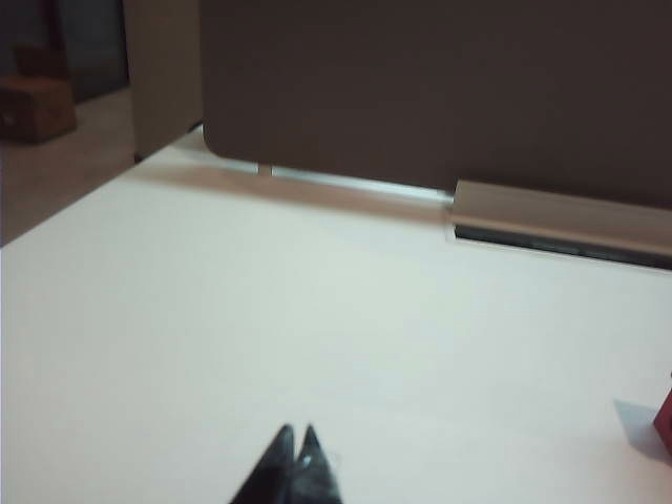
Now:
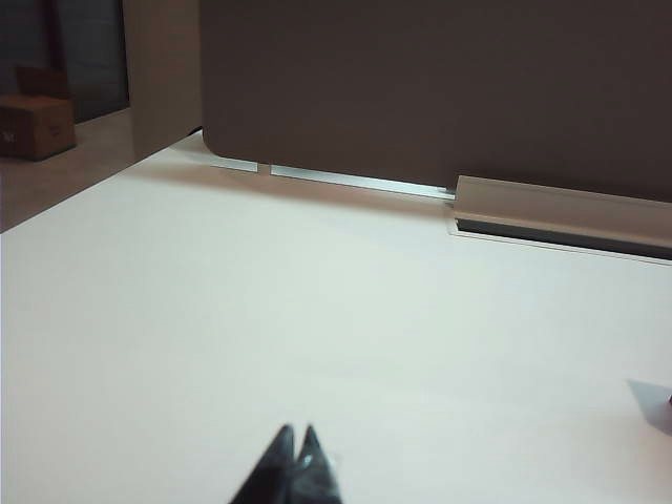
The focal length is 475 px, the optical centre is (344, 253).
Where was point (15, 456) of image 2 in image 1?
[26, 484]
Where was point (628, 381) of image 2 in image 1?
[614, 402]
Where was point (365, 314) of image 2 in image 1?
[363, 331]
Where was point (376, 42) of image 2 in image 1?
[378, 47]
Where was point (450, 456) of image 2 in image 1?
[442, 483]
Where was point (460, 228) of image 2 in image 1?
[459, 235]
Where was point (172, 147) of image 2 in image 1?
[173, 146]
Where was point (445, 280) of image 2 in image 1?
[442, 293]
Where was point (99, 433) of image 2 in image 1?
[105, 459]
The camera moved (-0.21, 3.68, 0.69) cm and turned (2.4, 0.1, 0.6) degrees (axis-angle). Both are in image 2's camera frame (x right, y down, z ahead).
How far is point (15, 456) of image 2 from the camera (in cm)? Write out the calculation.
Match in image 1: (26, 484)
Lens distortion: small
With the camera's turn undone = (26, 484) rotated by (-2.4, -0.1, -0.6) degrees = (20, 513)
Shift in y = 513 - 456 = 57 px
Pixels from centre = 513 - 253 = 260 px
Depth = (focal length × move down - pixels from centre × move ahead) / shift = (475 × 3.68 - 260 × 0.69) / 57 = (1748 - 179.4) / 57 = 1568.6 / 57 = 27.5 cm
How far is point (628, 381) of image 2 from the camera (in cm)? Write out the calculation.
Match in image 1: (614, 402)
Lens distortion: small
With the camera's turn undone = (614, 402) rotated by (-2.4, -0.1, -0.6) degrees = (618, 421)
Shift in y = 421 - 381 = 40 px
Pixels from centre = 421 - 253 = 168 px
Depth = (focal length × move down - pixels from centre × move ahead) / shift = (475 × 3.68 - 168 × 0.69) / 40 = (1748 - 115.92) / 40 = 1632.08 / 40 = 40.8 cm
